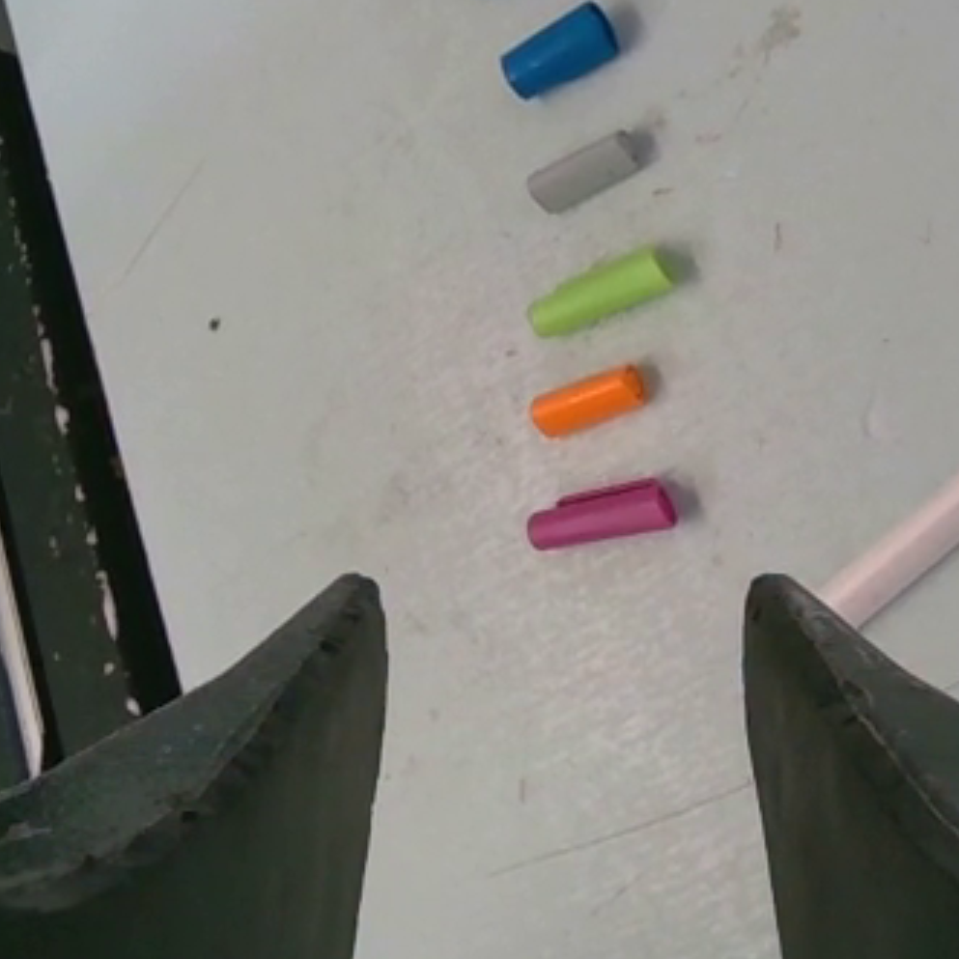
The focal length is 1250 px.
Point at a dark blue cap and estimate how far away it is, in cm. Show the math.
Position in the image: (569, 47)
Endpoints: (508, 82), (609, 25)
Apparent span = sqrt((609 - 508)^2 + (82 - 25)^2) = 116 px
Real span: about 3.3 cm
Distance from the camera = focal length * real span / apparent span = 1250 * 3.3 / 116 = 35.6 cm
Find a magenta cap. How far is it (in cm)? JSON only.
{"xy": [612, 511], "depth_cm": 32.8}
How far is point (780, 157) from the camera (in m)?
0.325
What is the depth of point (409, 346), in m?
0.380
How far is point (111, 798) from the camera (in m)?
0.083
